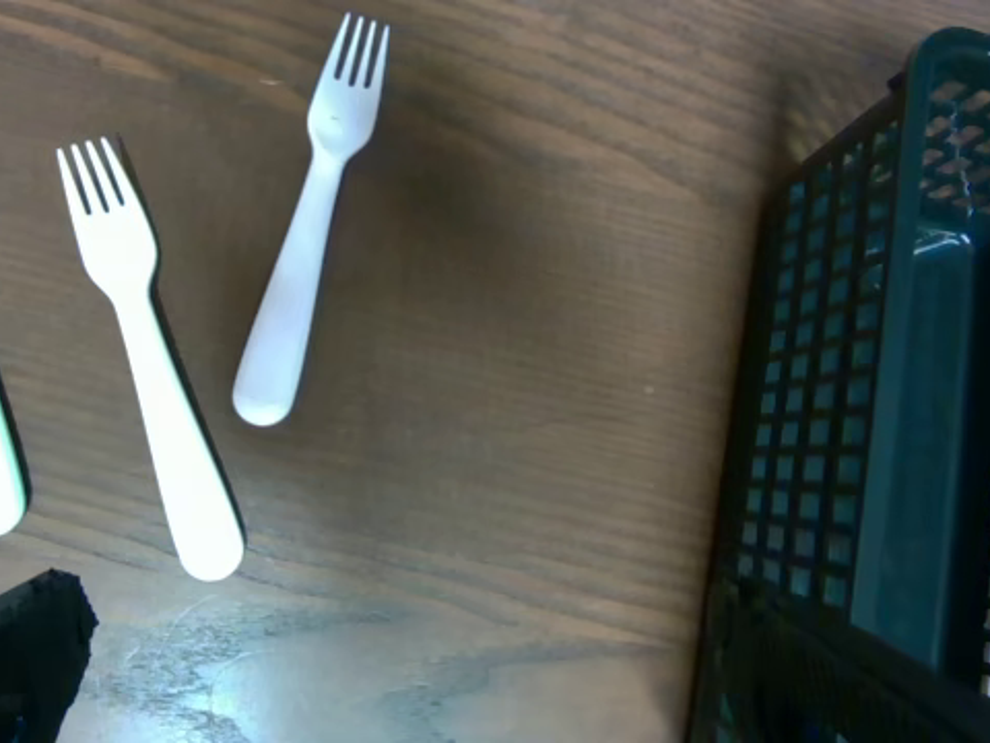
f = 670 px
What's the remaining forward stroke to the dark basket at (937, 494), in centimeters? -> 15.6 centimeters from the fingertips.
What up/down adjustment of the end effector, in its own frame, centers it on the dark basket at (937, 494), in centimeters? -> Go 9.5 centimeters down.
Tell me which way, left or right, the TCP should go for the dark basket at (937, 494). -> The dark basket at (937, 494)? right.
